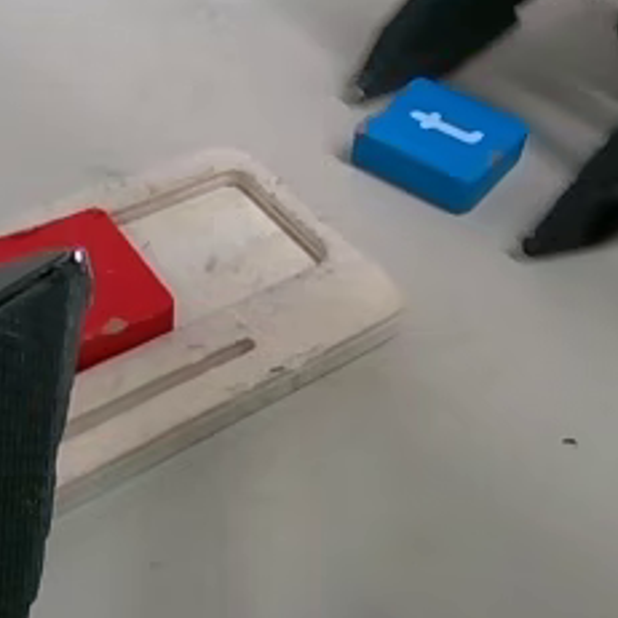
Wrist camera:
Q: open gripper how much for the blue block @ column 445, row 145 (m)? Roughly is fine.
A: Around 0.03 m
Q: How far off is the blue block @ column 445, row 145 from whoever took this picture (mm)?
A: Around 232 mm
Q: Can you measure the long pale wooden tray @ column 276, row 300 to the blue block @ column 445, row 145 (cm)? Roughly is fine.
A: Around 6 cm
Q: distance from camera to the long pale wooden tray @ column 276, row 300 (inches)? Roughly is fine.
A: Around 8 in
